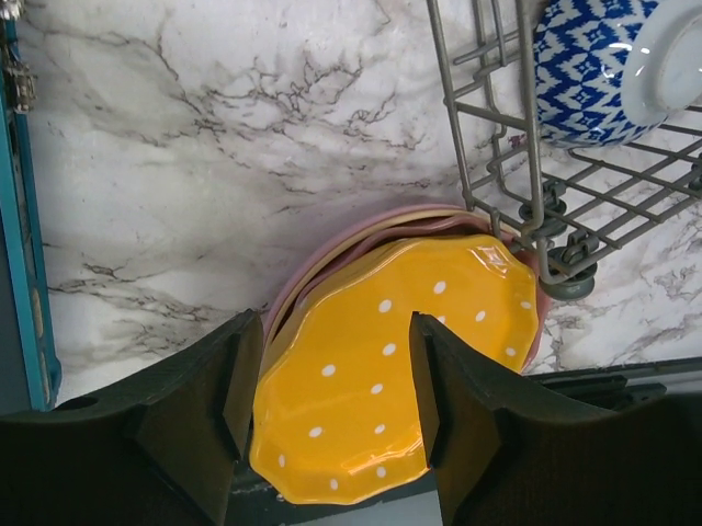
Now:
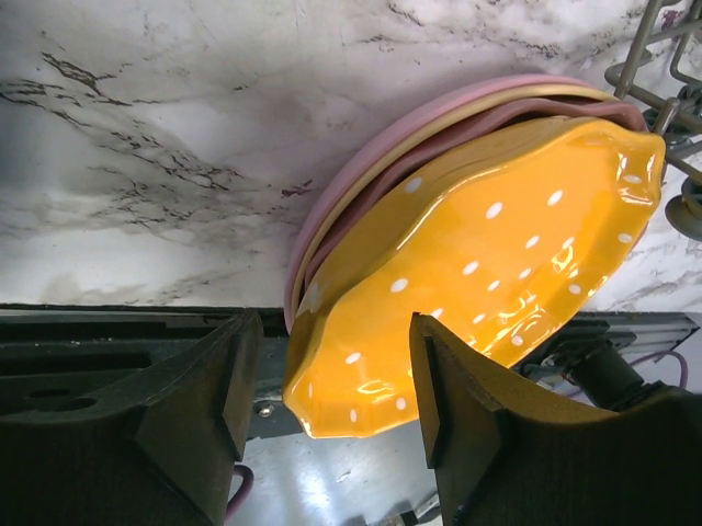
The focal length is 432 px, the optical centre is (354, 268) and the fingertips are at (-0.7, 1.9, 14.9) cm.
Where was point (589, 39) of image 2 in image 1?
[453, 169]
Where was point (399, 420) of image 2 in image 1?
[382, 486]
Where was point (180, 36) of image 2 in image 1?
[158, 237]
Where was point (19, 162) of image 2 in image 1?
[74, 327]
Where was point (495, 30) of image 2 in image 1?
[371, 182]
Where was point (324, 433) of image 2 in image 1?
[304, 499]
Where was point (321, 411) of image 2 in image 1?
[298, 479]
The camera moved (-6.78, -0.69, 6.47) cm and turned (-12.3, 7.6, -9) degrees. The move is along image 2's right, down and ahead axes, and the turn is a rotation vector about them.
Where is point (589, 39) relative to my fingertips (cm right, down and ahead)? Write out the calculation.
In image 1: (453, 169)
Lens distortion: small
Without the rotation = (453, 169) rotated by (12.3, -7.6, 9) degrees = (421, 82)
Parallax in x = 421 - 589 = -168 px
Pixels from centre = 421 - 354 = 67 px
Depth = (focal length * move right - pixels from centre * move ahead) / parallax = (432 * (-6.78) - 67 * 6.47) / (-168) = (-2928.96 - 433.49) / (-168) = -3362.45 / (-168) = 20.0 cm
Right of the camera: about 11.0 cm
Down from the camera: about -10.8 cm
Offset = (right, down, depth) - fingertips = (11.0, -10.8, 20.0) - (-0.7, 1.9, 14.9) = (11.7, -12.7, 5.1) cm
Is that point where the fingertips would close? no
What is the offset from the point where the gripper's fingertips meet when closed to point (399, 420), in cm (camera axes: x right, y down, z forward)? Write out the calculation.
In image 1: (382, 486)
Lens distortion: small
Without the rotation = (382, 486) rotated by (12.3, -7.6, 9) degrees = (300, 378)
Parallax in x = 300 - 399 = -99 px
Pixels from centre = 300 - 354 = -54 px
Depth = (focal length * move right - pixels from centre * move ahead) / parallax = (432 * (-6.78) - (-54) * 6.47) / (-99) = (-2928.96 - (-349.38)) / (-99) = -2579.58 / (-99) = 26.1 cm
Right of the camera = (x - centre x) * depth / focal length = (399 - 354) * 26.1 / 432 = 2.7 cm
Down from the camera = (y - centre y) * depth / focal length = (420 - 268) * 26.1 / 432 = 9.2 cm
Offset = (right, down, depth) - fingertips = (2.7, 9.2, 26.1) - (-0.7, 1.9, 14.9) = (3.4, 7.3, 11.2) cm
Is that point where the fingertips would close? no
